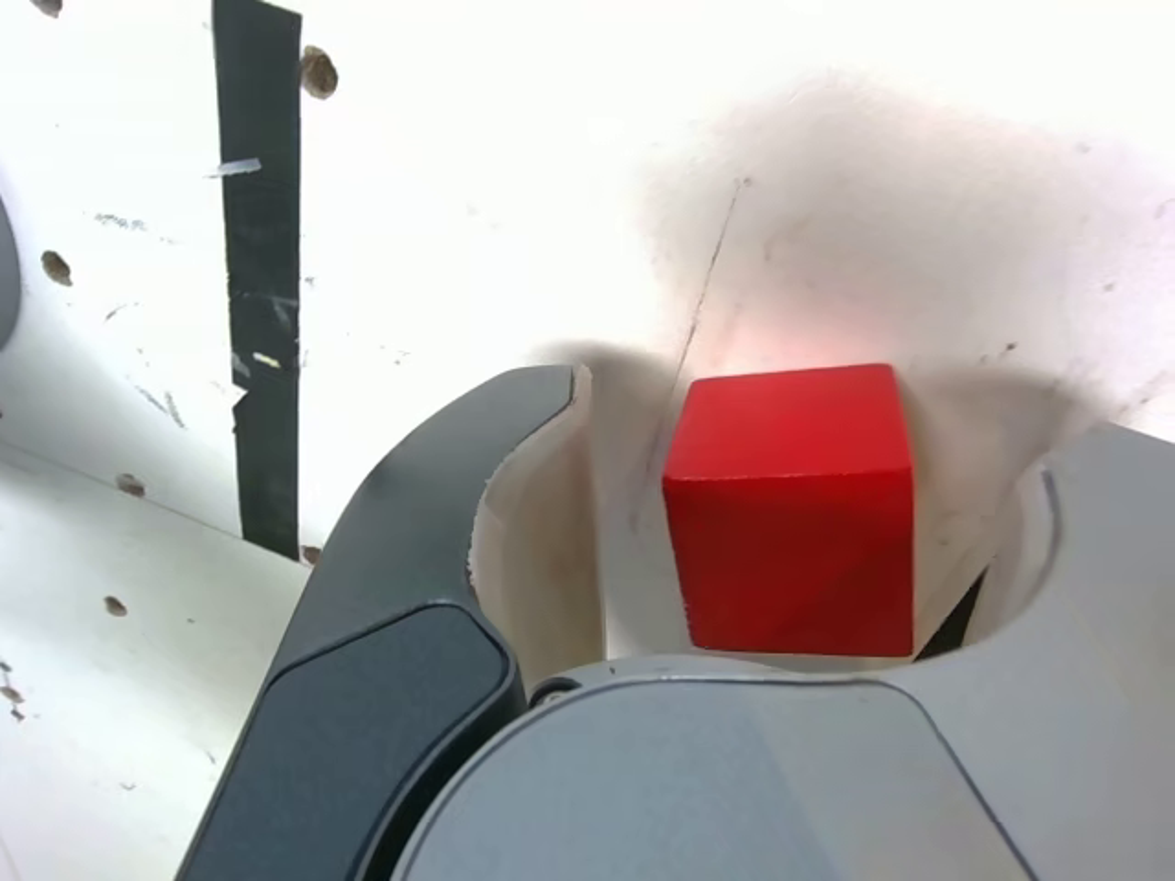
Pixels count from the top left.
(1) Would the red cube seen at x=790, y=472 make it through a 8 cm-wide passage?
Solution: yep
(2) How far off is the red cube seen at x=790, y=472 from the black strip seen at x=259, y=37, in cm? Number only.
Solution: 13.4
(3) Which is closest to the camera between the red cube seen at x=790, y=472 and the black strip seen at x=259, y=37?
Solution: red cube
